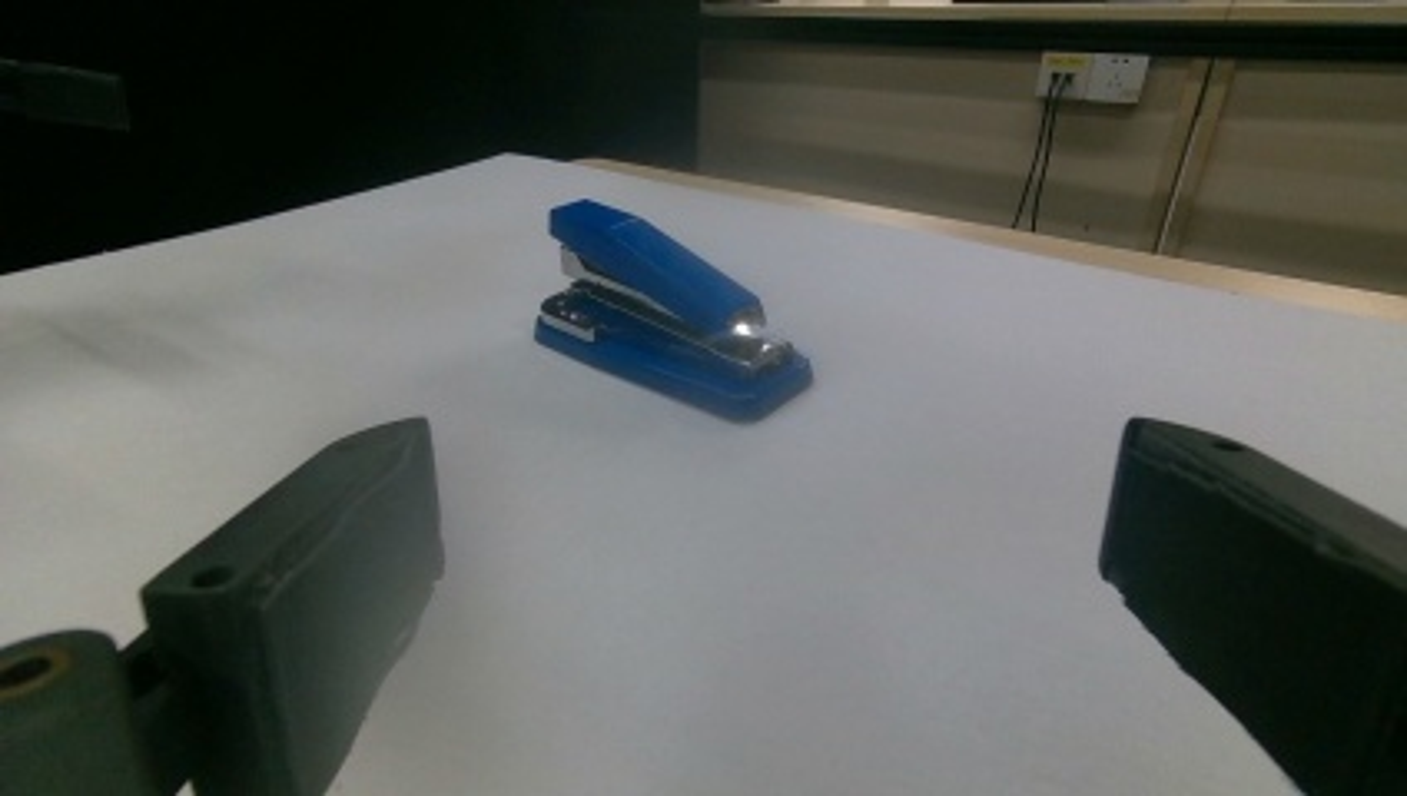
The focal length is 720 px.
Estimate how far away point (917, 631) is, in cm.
18.9
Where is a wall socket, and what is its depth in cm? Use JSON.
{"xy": [1106, 74], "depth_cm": 124.4}
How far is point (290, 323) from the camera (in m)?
0.37
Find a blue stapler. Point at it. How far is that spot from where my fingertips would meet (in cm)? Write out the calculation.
Where the fingertips would meet: pixel (759, 439), depth: about 11.2 cm
Blue stapler: pixel (652, 316), depth: about 30.8 cm
Forward = object depth - fingertip depth = 30.8 - 11.2 = 19.6 cm
Right of the fingertips: about -3.0 cm
Down from the fingertips: about -4.1 cm
Distance = sqrt(forward^2 + right^2 + down^2) = sqrt(19.6^2 + (-3.0)^2 + (-4.1)^2) = 20.2 cm
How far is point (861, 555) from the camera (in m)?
0.21
